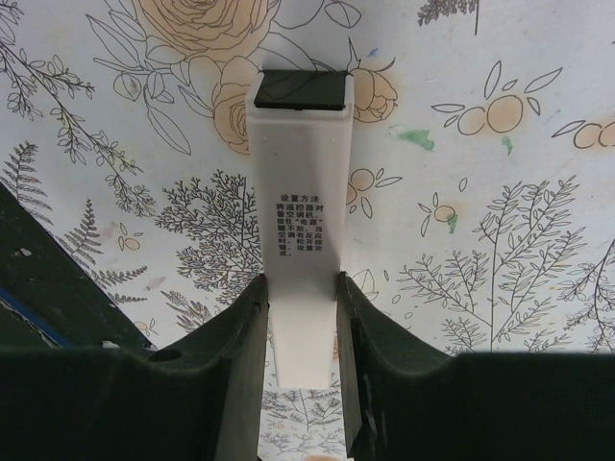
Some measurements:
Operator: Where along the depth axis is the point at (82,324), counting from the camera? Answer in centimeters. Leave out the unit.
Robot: 23.8
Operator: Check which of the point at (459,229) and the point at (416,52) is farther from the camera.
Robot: point at (459,229)
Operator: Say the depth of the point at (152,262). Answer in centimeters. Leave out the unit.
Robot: 18.5
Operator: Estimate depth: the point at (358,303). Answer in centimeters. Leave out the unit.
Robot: 10.9
